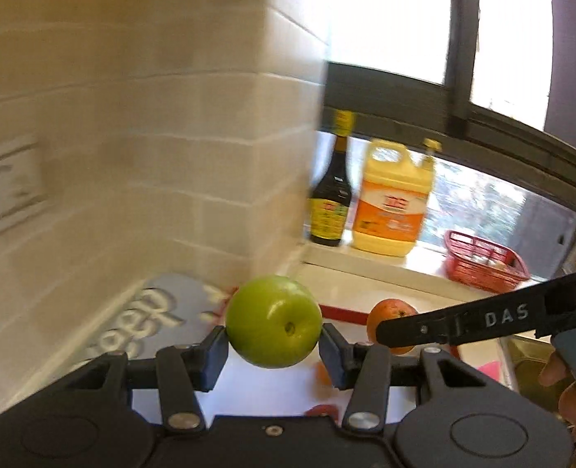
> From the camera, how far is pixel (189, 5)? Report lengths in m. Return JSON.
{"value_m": 0.267}
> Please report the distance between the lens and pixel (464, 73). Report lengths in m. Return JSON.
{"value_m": 0.454}
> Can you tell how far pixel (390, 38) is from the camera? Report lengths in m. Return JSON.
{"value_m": 0.494}
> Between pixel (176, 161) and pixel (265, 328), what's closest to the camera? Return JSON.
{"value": "pixel (265, 328)"}
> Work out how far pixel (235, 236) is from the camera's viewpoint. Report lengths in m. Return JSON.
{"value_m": 0.385}
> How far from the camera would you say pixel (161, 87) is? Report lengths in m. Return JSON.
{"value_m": 0.324}
